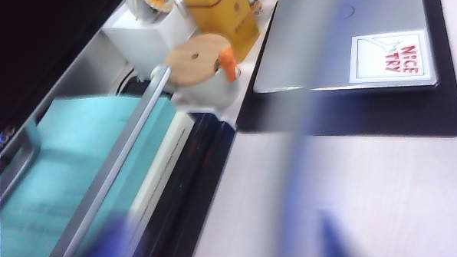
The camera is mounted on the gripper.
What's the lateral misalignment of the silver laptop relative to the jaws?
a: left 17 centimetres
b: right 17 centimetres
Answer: b
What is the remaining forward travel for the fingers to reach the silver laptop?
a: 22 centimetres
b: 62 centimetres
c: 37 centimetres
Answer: c
